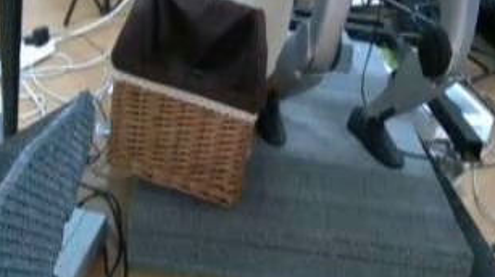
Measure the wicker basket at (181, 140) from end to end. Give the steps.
Actual span: about 28.7 cm
Edge pixels: (113, 118), (246, 162)
Span in pixels = sqrt((246 - 113)^2 + (162 - 118)^2) = 140 px
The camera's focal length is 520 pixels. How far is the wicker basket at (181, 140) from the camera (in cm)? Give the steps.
Depth = focal length * actual span / span in pixels = 520 * 28.7 / 140 = 106.6 cm
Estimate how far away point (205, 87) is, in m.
1.079
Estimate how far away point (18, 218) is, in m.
0.088
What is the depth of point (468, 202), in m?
1.552
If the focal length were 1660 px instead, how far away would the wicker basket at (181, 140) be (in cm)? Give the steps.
Depth = focal length * actual span / span in pixels = 1660 * 28.7 / 140 = 340.3 cm
